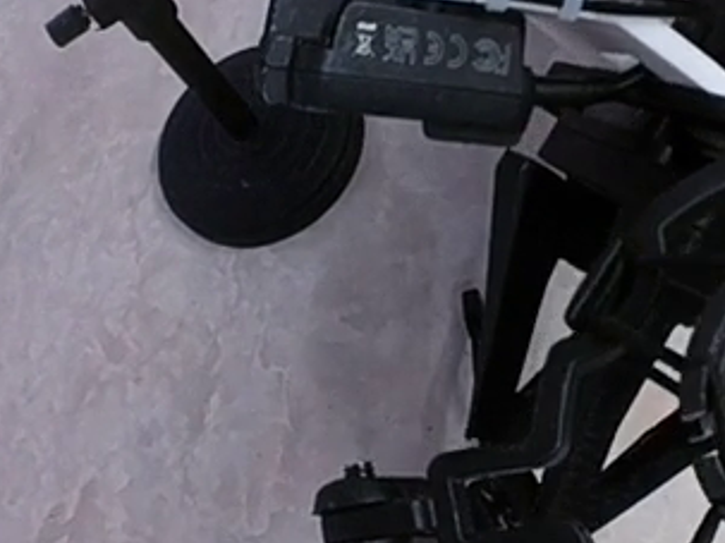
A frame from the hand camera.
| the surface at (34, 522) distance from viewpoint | 40.8 cm |
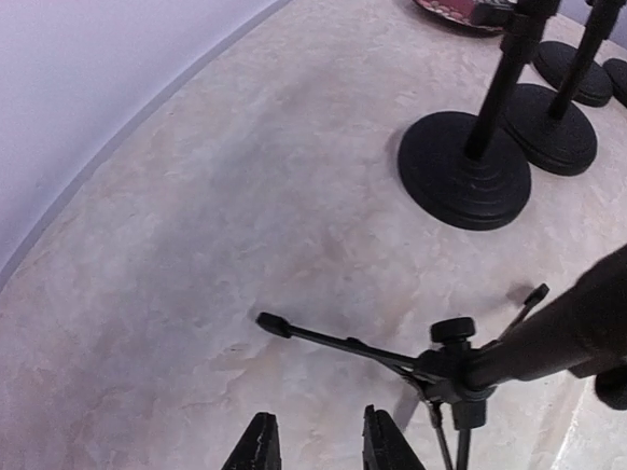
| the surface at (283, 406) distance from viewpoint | 20.6 cm |
